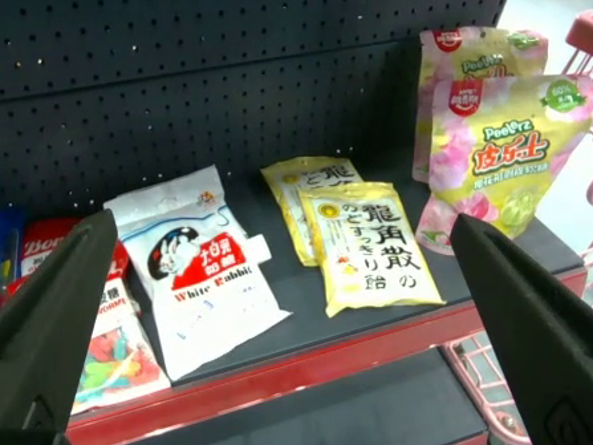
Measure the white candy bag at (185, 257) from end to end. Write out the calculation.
Real size: about 20.7 cm
Opposite edges: (150, 187), (231, 349)
Size in pixels = sqrt((231 - 150)^2 + (349 - 187)^2) = 181 px
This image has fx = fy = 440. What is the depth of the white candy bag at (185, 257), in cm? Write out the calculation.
Distance from the camera = focal length * real size / size in pixels = 440 * 20.7 / 181 = 50.3 cm
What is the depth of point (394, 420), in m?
0.795
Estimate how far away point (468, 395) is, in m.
0.813
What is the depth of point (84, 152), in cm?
52.7
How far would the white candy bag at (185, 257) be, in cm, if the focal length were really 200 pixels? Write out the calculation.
Distance from the camera = focal length * real size / size in pixels = 200 * 20.7 / 181 = 22.9 cm
